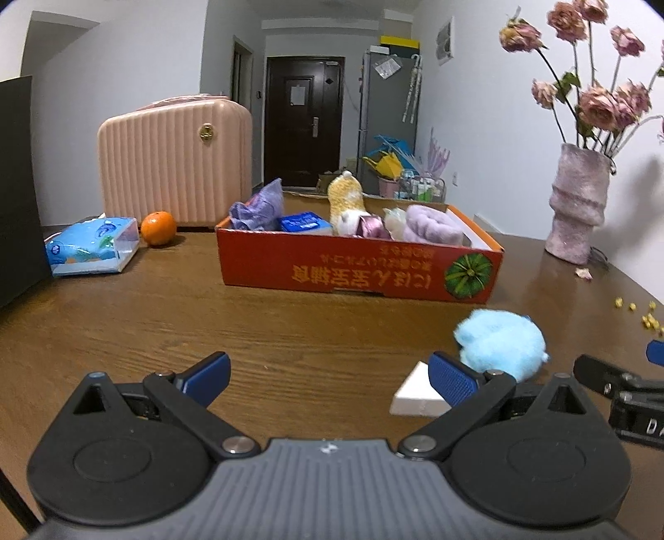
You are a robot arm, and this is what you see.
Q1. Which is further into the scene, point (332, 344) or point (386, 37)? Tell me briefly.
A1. Point (386, 37), I'd say.

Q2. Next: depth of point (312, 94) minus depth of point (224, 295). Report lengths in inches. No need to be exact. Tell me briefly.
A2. My estimate is 150 inches.

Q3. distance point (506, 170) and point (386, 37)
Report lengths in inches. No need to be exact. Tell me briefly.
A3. Around 94 inches, point to point.

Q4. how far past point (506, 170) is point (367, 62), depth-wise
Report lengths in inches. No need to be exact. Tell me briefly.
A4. Around 51 inches deeper.

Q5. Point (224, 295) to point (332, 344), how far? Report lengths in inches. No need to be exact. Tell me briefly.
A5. Looks like 6 inches.

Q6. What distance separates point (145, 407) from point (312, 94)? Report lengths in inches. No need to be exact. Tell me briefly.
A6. The distance is about 195 inches.

